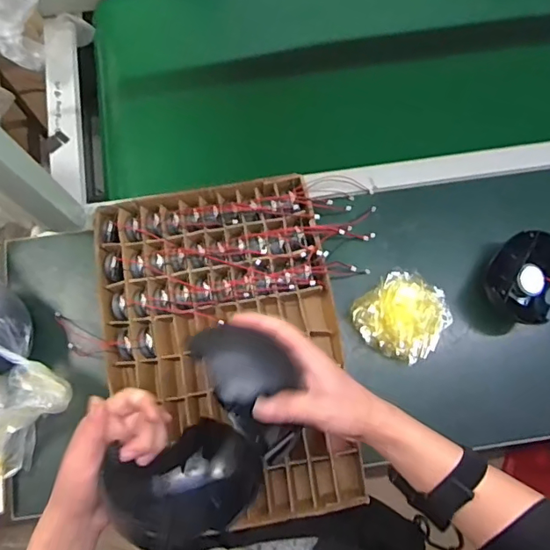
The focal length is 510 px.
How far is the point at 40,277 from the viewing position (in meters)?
0.771

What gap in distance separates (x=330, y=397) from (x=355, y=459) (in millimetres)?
308

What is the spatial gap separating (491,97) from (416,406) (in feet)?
1.740

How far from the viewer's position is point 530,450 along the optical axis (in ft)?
4.411

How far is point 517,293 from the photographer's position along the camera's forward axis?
0.720 m

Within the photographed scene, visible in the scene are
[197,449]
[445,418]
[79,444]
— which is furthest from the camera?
[445,418]

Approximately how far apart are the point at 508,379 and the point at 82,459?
0.581m

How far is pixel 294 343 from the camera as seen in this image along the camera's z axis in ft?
1.432

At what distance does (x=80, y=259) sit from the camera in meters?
0.778

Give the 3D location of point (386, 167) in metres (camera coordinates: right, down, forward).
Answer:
(0.177, -0.171, 0.805)

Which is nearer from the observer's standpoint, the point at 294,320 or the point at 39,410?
the point at 39,410

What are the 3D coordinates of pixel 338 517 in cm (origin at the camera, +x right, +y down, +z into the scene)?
(7.8, 29.8, 62.4)

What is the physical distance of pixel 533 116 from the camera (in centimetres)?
84.5

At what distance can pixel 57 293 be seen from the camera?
76.1 cm

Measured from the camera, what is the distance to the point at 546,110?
2.753 feet

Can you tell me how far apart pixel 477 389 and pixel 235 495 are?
0.427m

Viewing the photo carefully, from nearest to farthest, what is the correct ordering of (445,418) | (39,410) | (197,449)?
(197,449) → (39,410) → (445,418)

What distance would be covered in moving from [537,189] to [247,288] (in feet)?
1.602

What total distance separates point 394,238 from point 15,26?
0.700 metres

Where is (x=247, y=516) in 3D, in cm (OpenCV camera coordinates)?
(-3.5, 30.8, 64.7)

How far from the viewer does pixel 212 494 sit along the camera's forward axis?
419 millimetres

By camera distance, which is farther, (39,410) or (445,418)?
(445,418)
